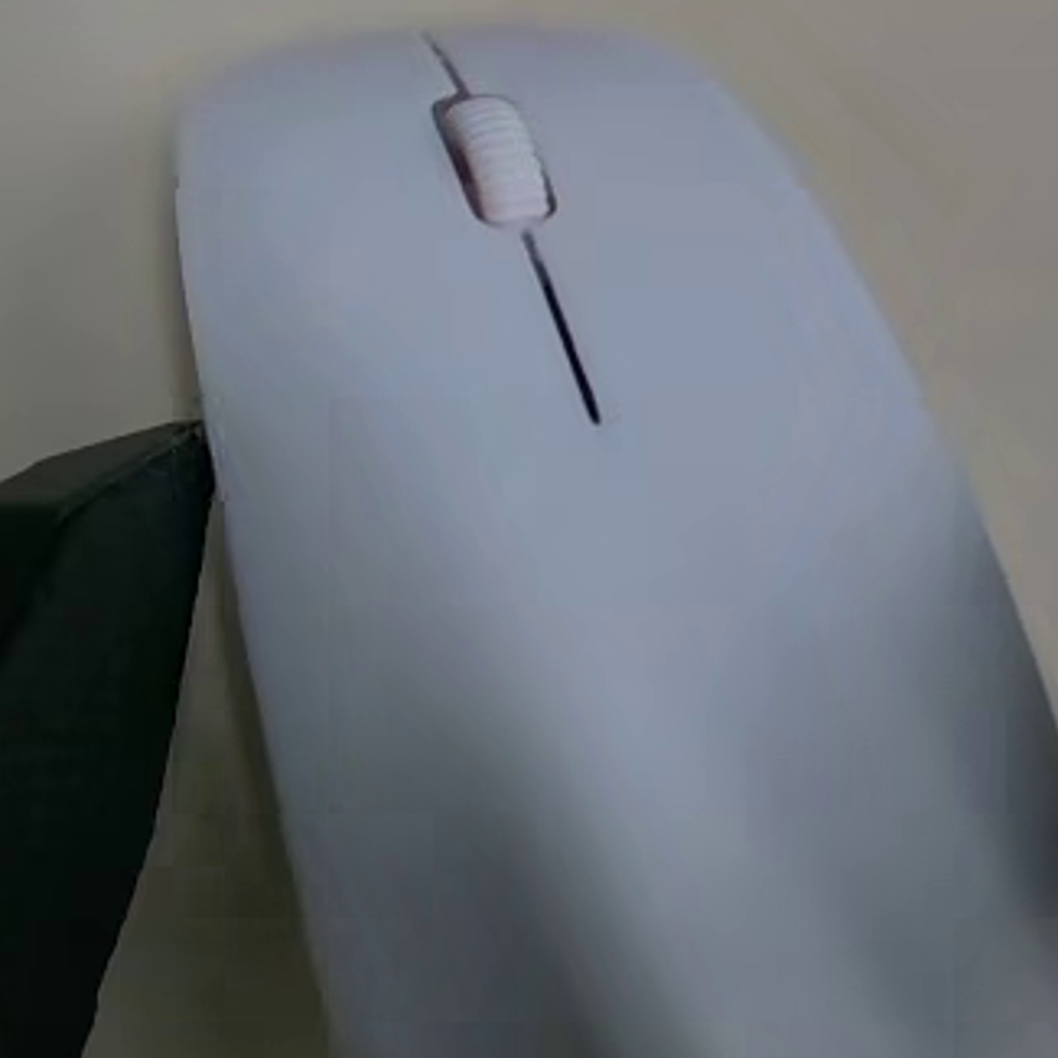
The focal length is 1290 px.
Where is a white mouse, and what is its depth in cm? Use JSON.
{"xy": [678, 802], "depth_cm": 7.5}
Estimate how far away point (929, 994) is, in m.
0.077
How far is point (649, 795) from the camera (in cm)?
7.5
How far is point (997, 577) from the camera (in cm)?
9.6
